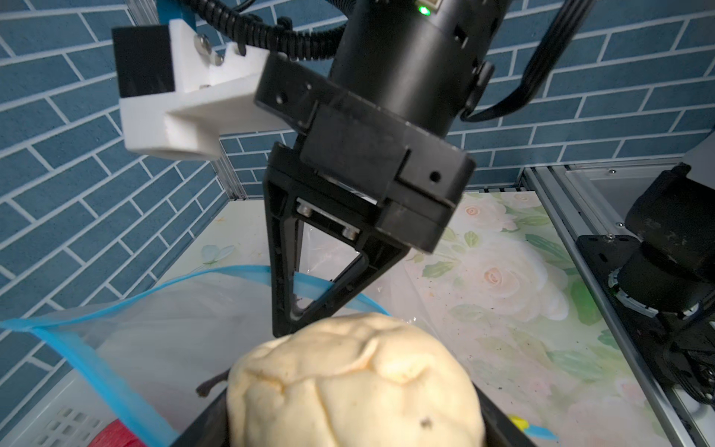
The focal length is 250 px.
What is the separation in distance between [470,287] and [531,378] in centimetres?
12.3

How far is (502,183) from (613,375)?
1.301ft

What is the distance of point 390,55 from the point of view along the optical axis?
0.082m

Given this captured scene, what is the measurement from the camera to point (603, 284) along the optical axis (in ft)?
1.063

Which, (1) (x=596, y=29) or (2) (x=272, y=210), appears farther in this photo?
(1) (x=596, y=29)

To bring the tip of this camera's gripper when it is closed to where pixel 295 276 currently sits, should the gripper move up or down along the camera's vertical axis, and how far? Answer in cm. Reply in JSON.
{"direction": "up", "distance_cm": 3.4}

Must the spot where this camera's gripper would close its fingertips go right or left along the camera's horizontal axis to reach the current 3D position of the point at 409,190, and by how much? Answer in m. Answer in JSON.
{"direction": "right", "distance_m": 0.019}

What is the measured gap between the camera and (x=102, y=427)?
25.9cm

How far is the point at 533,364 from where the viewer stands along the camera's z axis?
280 millimetres

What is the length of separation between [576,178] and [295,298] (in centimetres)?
60.0

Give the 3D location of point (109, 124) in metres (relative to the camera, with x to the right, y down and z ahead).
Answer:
(-0.422, -0.196, 0.442)

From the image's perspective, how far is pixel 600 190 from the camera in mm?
450

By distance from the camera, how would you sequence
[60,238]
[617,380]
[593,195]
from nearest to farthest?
[617,380]
[60,238]
[593,195]

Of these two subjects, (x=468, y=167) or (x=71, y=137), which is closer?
(x=468, y=167)

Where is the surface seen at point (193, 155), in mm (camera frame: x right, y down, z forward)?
(-75, -40, 122)

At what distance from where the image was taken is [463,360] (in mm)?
296

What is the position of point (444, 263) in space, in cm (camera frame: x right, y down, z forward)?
(15.4, 3.2, 40.3)

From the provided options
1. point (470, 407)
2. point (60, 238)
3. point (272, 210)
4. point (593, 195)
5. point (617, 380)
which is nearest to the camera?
point (470, 407)

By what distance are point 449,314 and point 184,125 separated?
0.340m

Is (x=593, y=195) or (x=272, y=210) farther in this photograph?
(x=593, y=195)

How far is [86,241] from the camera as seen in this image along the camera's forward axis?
413mm

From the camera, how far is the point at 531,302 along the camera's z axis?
13.08 inches

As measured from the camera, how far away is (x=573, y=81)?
42.8 centimetres

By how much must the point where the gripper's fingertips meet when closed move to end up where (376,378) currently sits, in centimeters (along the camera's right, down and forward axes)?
(0.8, -2.0, -3.2)

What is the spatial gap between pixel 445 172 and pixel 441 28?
0.046 meters

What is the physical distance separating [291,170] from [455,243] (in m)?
0.389

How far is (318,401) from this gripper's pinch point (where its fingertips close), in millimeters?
39
